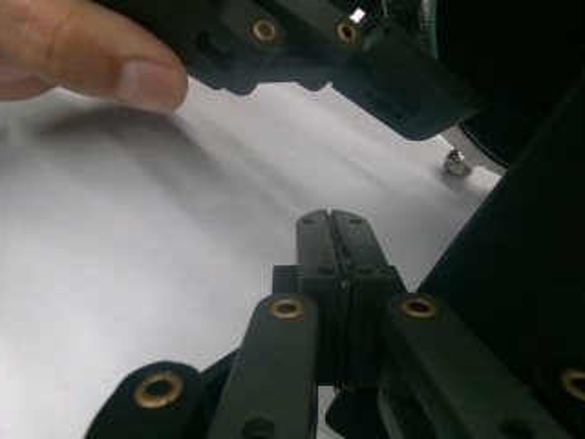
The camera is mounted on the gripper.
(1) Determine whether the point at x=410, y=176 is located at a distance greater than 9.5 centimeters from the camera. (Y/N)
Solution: Y.
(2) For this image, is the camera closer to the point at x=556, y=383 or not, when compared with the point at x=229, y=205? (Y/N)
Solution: Y.
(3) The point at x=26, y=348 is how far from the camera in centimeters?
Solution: 12.3
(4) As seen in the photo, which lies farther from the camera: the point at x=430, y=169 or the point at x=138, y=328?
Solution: point at x=430, y=169
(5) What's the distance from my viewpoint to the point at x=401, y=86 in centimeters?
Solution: 11.0
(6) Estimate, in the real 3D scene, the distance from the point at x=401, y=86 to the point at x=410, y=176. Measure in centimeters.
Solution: 6.0
